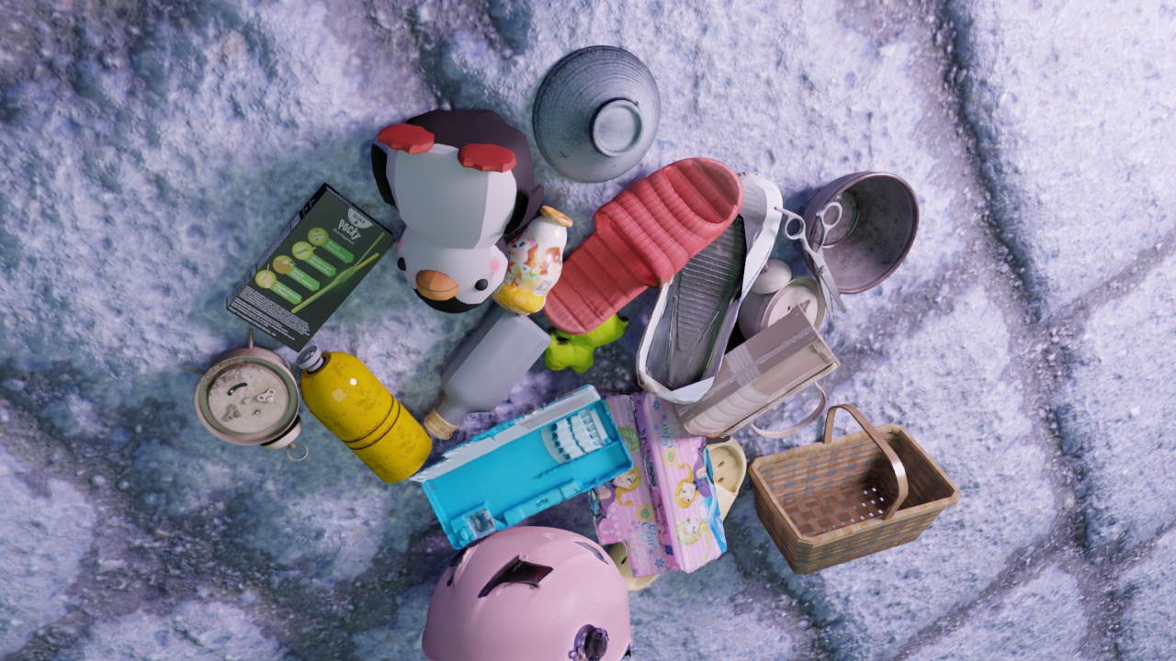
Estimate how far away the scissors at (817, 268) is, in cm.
92.4
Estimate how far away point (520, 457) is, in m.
0.894
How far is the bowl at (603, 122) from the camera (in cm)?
82.1
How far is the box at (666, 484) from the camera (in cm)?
99.9
